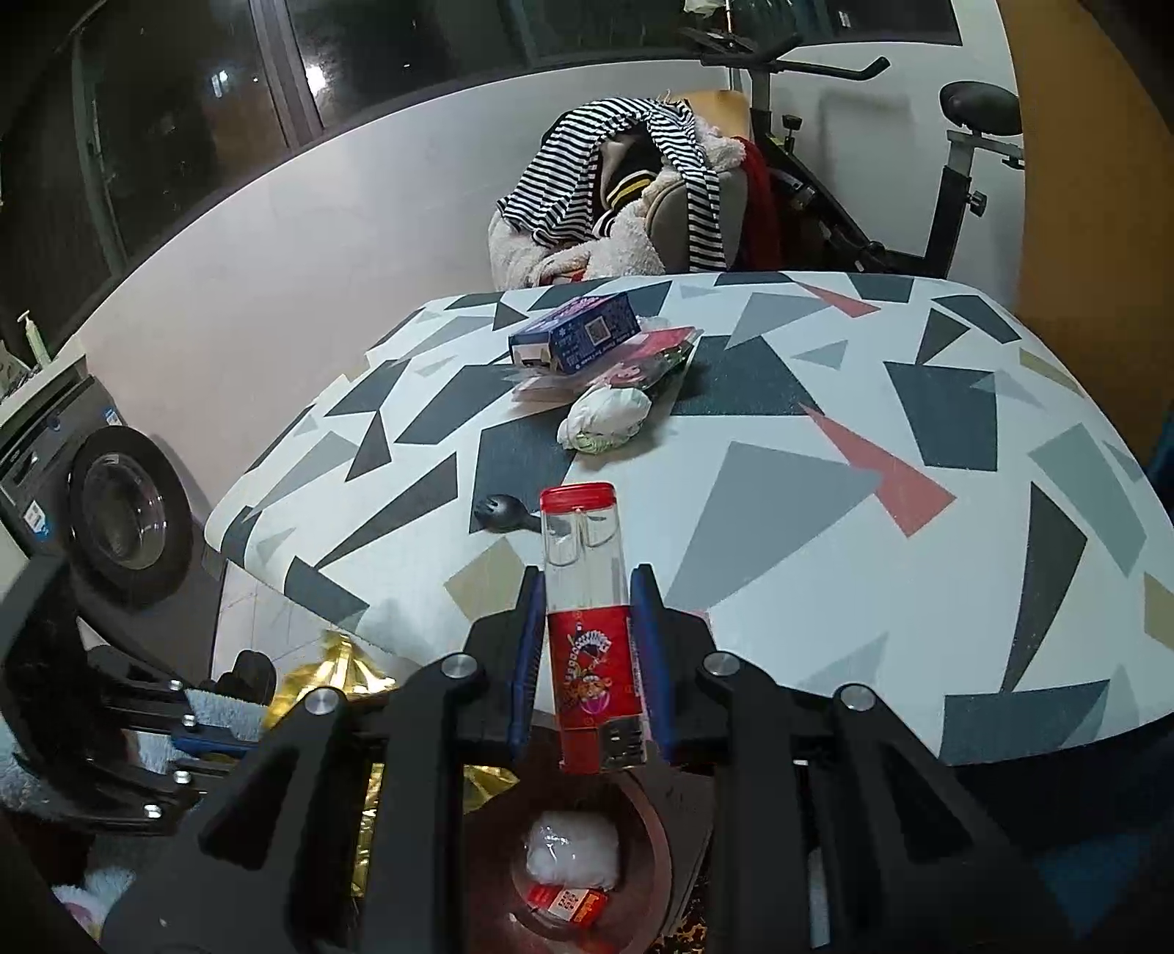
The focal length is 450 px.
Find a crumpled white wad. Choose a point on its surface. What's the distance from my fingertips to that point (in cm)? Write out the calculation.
Where the fingertips would meet: pixel (591, 595), depth ≈ 12.9 cm
Crumpled white wad: pixel (604, 414), depth ≈ 30.1 cm
Ahead = object depth − fingertip depth = 30.1 − 12.9 = 17.2 cm
Right of the fingertips ≈ 1.0 cm
Down from the fingertips ≈ -7.4 cm
Total distance = √(ahead² + right² + down²) = √(17.2² + 1.0² + (-7.4)²) = 18.8 cm
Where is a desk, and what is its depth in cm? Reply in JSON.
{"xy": [880, 587], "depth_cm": 18.9}
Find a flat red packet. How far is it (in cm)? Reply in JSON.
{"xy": [646, 360], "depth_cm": 34.5}
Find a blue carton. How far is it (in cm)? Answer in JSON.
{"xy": [577, 330], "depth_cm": 33.9}
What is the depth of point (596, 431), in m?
0.307
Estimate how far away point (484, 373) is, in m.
0.487
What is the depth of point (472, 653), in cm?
8.7
